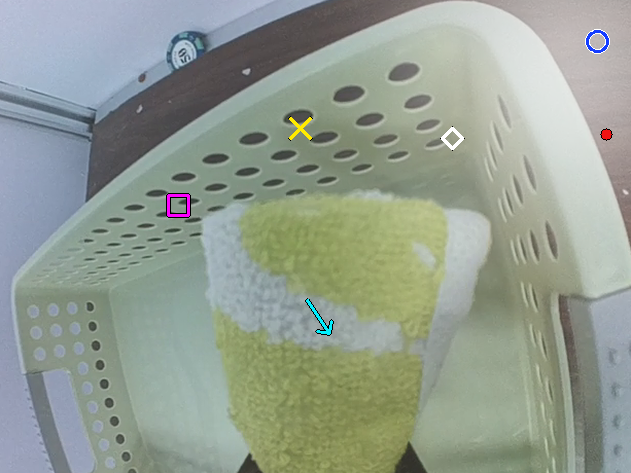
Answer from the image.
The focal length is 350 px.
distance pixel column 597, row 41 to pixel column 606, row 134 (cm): 4.8
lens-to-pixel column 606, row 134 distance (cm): 10.5
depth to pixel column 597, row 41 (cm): 10.5
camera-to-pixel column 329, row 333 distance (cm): 4.7
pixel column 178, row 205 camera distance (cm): 13.2
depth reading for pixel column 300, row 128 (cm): 9.8
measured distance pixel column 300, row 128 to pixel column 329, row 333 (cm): 6.8
